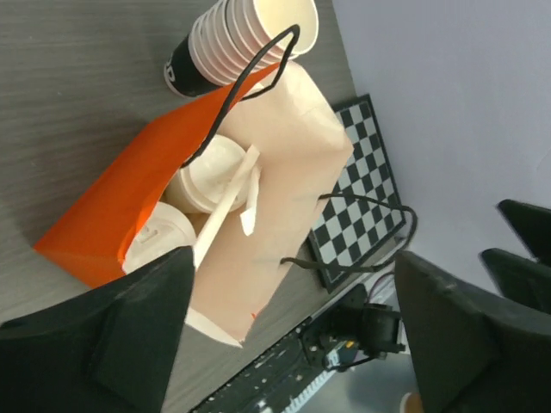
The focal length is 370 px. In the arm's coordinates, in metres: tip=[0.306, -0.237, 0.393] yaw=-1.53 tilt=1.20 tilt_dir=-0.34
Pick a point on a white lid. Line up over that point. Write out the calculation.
White lid: pixel (165, 234)
Going straight down, the gripper lands at: (69, 265)
Error right in the image ≈ 0.051 m
Error up in the image ≈ 0.030 m
Image right, in the arm's axes = (cos(yaw), sin(yaw)) = (cos(-1.53), sin(-1.53)) = (0.041, -0.999)
Image up, in the arm's axes = (-sin(yaw), cos(yaw)) = (0.999, 0.041)
Move = error right × image right + error up × image up = 0.051 × (0.041, -0.999) + 0.030 × (0.999, 0.041) = (0.032, -0.050) m
Target = tip + move = (0.306, -0.237) + (0.032, -0.050) = (0.338, -0.287) m
Distance to move = √(0.032² + (-0.050)²) = 0.059 m
Lined up already (within 0.02 m)? 0.059 ≥ 0.02, so no
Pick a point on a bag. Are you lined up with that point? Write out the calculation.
Bag: pixel (284, 122)
Going straight down, the gripper lands at: (69, 265)
Error right in the image ≈ 0.128 m
Error up in the image ≈ 0.140 m
Image right, in the arm's axes = (cos(yaw), sin(yaw)) = (cos(-1.53), sin(-1.53)) = (0.041, -0.999)
Image up, in the arm's axes = (-sin(yaw), cos(yaw)) = (0.999, 0.041)
Move = error right × image right + error up × image up = 0.128 × (0.041, -0.999) + 0.140 × (0.999, 0.041) = (0.145, -0.122) m
Target = tip + move = (0.306, -0.237) + (0.145, -0.122) = (0.451, -0.359) m
Distance to move = √(0.145² + (-0.122)²) = 0.189 m
Lined up (within 0.02 m)? 0.189 ≥ 0.02, so no
